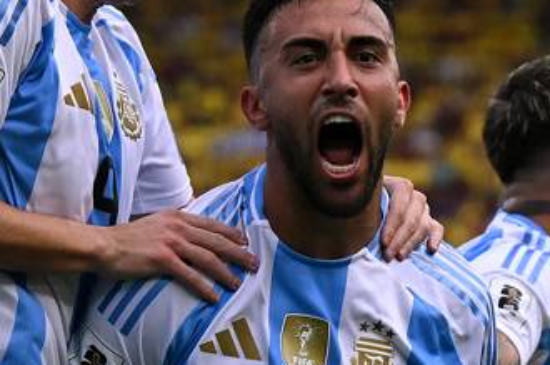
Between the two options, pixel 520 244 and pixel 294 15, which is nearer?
pixel 294 15

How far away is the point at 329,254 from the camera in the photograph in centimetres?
346

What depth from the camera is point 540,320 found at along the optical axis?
169 inches

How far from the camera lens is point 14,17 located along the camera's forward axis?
134 inches

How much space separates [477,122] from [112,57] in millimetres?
14844

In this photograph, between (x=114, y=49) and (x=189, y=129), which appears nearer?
(x=114, y=49)

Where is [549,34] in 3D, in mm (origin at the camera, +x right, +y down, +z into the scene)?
(3193, -1727, 20374)

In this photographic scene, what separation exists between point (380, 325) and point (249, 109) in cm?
50

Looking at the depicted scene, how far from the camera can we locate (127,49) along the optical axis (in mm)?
3887

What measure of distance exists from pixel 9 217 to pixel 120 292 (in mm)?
281

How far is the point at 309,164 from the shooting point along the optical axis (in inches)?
132

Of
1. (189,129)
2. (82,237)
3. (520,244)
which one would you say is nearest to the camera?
(82,237)

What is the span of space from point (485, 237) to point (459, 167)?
12.8 metres

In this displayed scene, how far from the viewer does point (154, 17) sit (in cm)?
2115

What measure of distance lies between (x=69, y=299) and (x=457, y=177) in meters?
13.9

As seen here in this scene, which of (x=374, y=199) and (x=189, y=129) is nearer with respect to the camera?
(x=374, y=199)

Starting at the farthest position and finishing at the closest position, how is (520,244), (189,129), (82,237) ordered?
1. (189,129)
2. (520,244)
3. (82,237)

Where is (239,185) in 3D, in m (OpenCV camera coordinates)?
(-0.07, 0.01, 3.61)

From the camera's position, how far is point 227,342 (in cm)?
336

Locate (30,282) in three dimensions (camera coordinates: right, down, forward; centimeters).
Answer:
(-46, 19, 337)

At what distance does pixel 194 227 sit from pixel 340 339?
36 cm

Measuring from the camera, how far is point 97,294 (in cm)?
343

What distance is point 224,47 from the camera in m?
20.5
